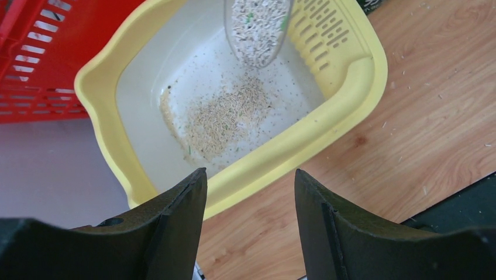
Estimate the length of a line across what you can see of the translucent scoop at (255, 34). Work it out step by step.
True size ≈ 5.0 cm
Edges: (226, 34), (285, 34)
Size in the image = 285 − 226 = 59 px
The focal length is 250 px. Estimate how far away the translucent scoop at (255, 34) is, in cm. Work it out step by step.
Depth = focal length × true size / size in the image = 250 × 5.0 / 59 = 21.2 cm
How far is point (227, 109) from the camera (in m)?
0.415
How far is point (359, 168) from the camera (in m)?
0.347
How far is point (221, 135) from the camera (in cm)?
42.2
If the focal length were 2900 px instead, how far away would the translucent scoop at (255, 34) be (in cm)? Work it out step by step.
Depth = focal length × true size / size in the image = 2900 × 5.0 / 59 = 245.8 cm
